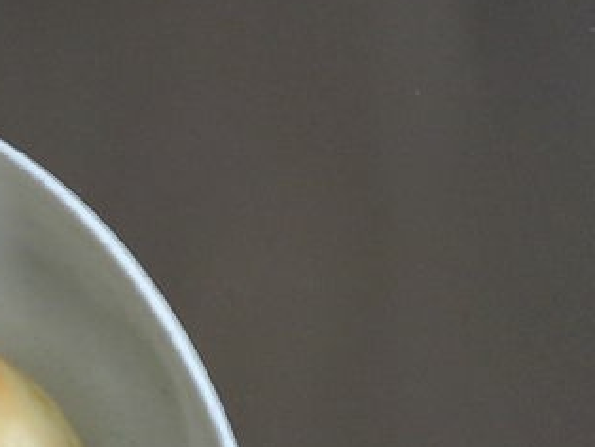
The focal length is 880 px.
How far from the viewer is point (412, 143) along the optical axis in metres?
0.340

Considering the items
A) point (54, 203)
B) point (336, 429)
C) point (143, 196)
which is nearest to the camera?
point (54, 203)

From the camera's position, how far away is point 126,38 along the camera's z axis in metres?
0.377

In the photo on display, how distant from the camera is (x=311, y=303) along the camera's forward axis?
1.150 feet

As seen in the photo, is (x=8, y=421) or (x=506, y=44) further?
(x=506, y=44)

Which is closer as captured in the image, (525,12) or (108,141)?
(525,12)

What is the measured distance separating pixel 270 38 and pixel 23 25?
123 millimetres

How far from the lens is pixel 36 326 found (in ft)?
0.549

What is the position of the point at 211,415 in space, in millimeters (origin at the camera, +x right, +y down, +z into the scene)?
(-15, 32, 148)

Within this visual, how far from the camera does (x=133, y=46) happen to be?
1.232 feet

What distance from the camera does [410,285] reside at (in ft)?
1.115

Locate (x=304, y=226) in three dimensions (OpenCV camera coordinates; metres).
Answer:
(0.002, 0.001, 0.352)

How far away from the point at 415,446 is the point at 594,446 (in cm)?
6.0

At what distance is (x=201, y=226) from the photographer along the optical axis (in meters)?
0.364

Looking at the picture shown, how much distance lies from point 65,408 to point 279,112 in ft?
0.685

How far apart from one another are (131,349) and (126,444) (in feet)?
0.060

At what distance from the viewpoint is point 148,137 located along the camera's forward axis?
1.222 ft

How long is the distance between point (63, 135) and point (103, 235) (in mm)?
245

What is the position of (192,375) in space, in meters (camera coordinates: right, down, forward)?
(-0.018, 0.026, 0.150)

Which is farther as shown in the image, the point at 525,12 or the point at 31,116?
the point at 31,116

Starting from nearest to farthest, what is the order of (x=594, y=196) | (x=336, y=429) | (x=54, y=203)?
(x=54, y=203)
(x=594, y=196)
(x=336, y=429)

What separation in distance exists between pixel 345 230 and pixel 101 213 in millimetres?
109

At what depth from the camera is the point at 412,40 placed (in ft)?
1.117
